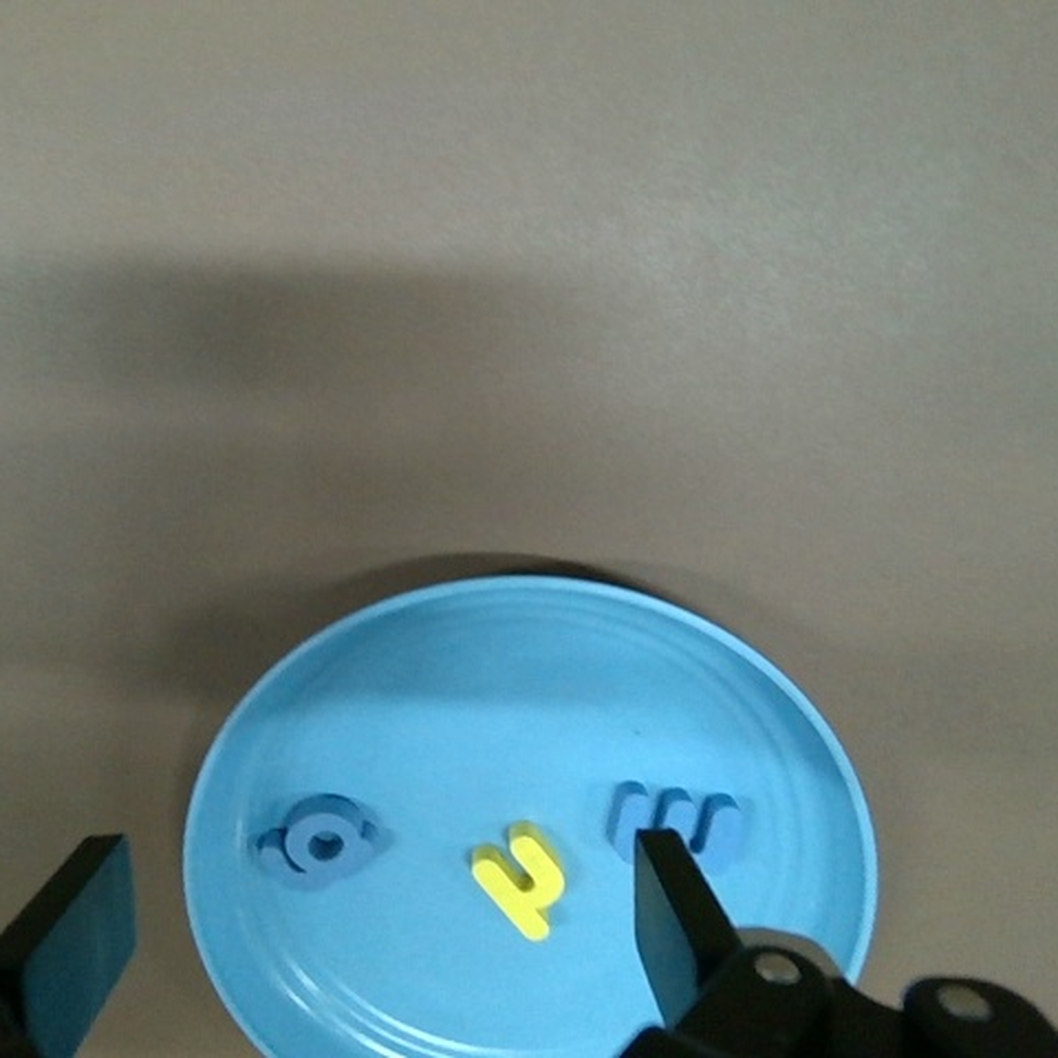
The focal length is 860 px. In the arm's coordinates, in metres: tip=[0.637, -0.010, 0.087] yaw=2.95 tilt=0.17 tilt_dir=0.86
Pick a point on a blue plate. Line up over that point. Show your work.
Blue plate: at (463, 710)
Going straight down, the gripper lands at: (425, 663)
Error right in the image ~ 0.011 m
Error up in the image ~ -0.016 m
Image right, in the arm's axes = (cos(yaw), sin(yaw)) = (cos(2.95), sin(2.95)) = (-0.982, 0.190)
Image up, in the arm's axes = (-sin(yaw), cos(yaw)) = (-0.190, -0.982)
Move = error right * image right + error up * image up = 0.011 * (-0.982, 0.190) + (-0.016) * (-0.190, -0.982) = (-0.008, 0.018) m
New position = tip + move = (0.637, -0.010) + (-0.008, 0.018) = (0.629, 0.008) m
Distance to move = sqrt((-0.008)**2 + 0.018**2) = 0.01970 m
Lined up already (within 0.02 m)? 0.01970 < 0.02, so yes
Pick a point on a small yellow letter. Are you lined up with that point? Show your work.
Small yellow letter: at (532, 891)
Going straight down, the gripper lands at: (425, 663)
Error right in the image ~ 0.032 m
Error up in the image ~ -0.072 m
Image right, in the arm's axes = (cos(yaw), sin(yaw)) = (cos(2.95), sin(2.95)) = (-0.982, 0.190)
Image up, in the arm's axes = (-sin(yaw), cos(yaw)) = (-0.190, -0.982)
Move = error right * image right + error up * image up = 0.032 * (-0.982, 0.190) + (-0.072) * (-0.190, -0.982) = (-0.018, 0.077) m
New position = tip + move = (0.637, -0.010) + (-0.018, 0.077) = (0.619, 0.067) m
Distance to move = sqrt((-0.018)**2 + 0.077**2) = 0.079 m
Lined up (within 0.02 m)? 0.079 >= 0.02, so no
